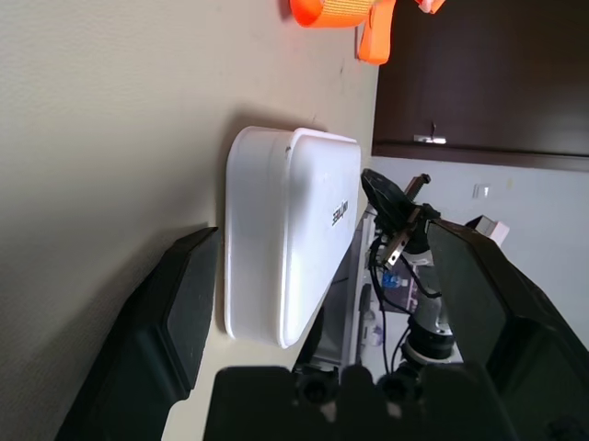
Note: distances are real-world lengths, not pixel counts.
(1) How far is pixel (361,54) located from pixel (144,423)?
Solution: 41.1 cm
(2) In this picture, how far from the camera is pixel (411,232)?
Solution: 43.8 cm
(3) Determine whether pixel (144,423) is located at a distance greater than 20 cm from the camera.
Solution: no
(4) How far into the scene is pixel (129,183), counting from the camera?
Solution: 8.8 cm
